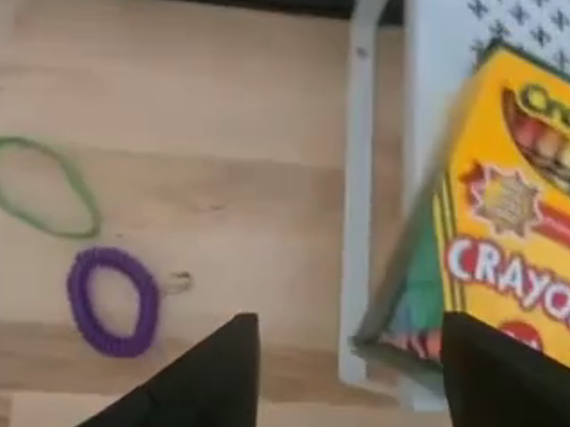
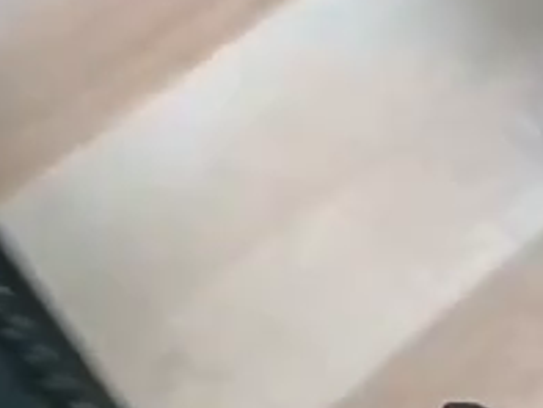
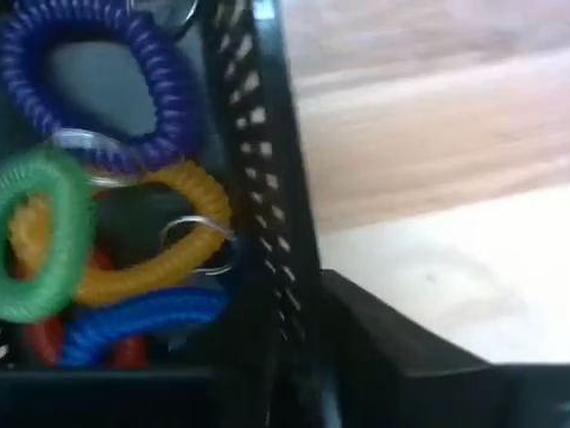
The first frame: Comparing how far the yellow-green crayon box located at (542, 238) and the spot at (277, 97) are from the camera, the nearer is the yellow-green crayon box located at (542, 238).
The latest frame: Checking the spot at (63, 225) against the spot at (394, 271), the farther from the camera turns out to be the spot at (394, 271).
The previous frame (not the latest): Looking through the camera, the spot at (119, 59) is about 20 cm away.
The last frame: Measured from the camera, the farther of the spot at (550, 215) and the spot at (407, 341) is the spot at (550, 215).
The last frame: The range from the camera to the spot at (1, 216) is 11 cm.
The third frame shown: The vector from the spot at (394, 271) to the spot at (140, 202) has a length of 9 cm.
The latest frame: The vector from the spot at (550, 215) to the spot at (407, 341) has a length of 10 cm.
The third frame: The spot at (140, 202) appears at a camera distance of 12 cm.
